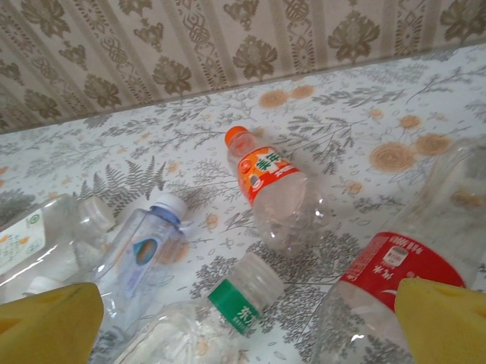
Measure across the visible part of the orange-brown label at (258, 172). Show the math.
Physical span ≈ 4.5 cm
Edge pixels: (240, 186), (280, 157)
Apparent span = sqrt((280 - 240)^2 + (186 - 157)^2) = 49 px
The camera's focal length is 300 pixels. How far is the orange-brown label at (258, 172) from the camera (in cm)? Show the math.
Distance = focal length * physical span / apparent span = 300 * 4.5 / 49 = 27.6 cm
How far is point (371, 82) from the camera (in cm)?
37.8
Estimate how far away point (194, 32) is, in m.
0.428
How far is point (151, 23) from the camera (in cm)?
42.2
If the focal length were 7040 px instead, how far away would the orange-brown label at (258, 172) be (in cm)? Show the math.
Distance = focal length * physical span / apparent span = 7040 * 4.5 / 49 = 646.5 cm
